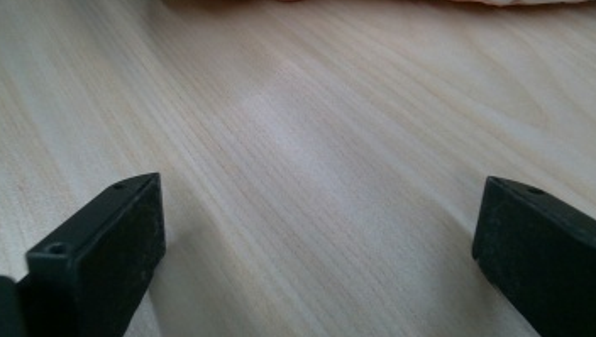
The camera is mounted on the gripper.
Input: What's the distance from my viewpoint to the surface at (408, 317)?
Output: Around 9.3cm.
Input: From the camera's point of view, is the surface at (241, 226) or the surface at (595, 55) farther away?
Output: The surface at (595, 55).
Input: Can you measure the surface at (534, 2) to the surface at (408, 317)?
Output: Around 13.2cm.
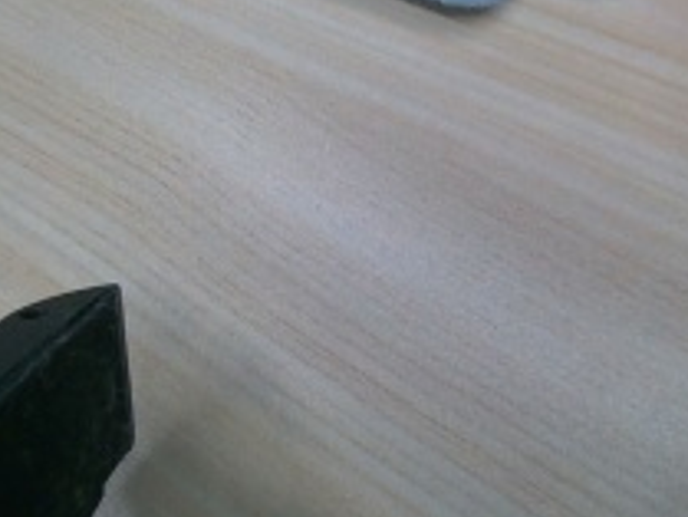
Input: What's the distance from my viewpoint to the surface at (521, 261)?
Output: Around 10.8cm.
Input: From the camera's point of view, is the surface at (557, 77) or the surface at (199, 442) farther away?
Output: The surface at (557, 77).
Input: Can you measure the surface at (617, 419) to the surface at (199, 126)?
Output: Around 8.4cm.
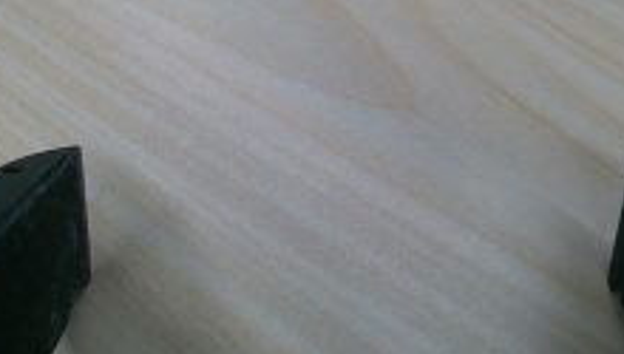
Input: What's the distance from my viewpoint to the surface at (38, 111)?
Output: Around 11.3cm.
Input: From the camera's point of view, is the surface at (622, 247) or the surface at (367, 157) farther away?
Output: The surface at (367, 157).
Input: Can you measure the surface at (361, 304) to the surface at (622, 247)?
Output: Around 3.9cm.
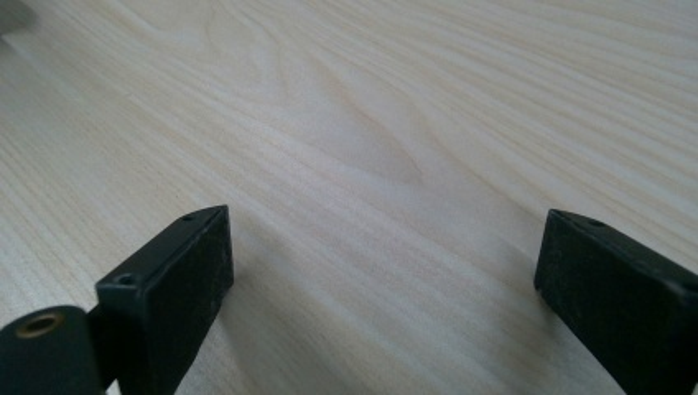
Input: What's the distance from my viewpoint to the surface at (33, 344)?
Output: Around 4.6cm.
Input: From the camera's point of view, is the surface at (517, 318) or the surface at (153, 122) farther away?
Output: The surface at (153, 122).
Input: Can you measure the surface at (208, 69) to the surface at (496, 252)?
Output: Around 12.4cm.
